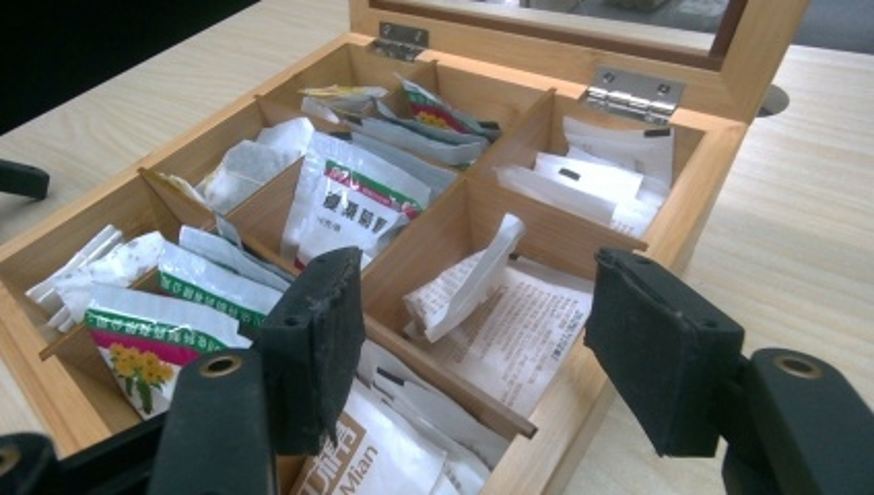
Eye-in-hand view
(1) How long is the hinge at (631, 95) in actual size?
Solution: Approximately 37mm
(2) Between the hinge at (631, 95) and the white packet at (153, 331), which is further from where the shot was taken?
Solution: The hinge
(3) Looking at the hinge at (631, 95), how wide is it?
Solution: Approximately 19mm
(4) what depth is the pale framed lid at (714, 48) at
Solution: Approximately 172mm
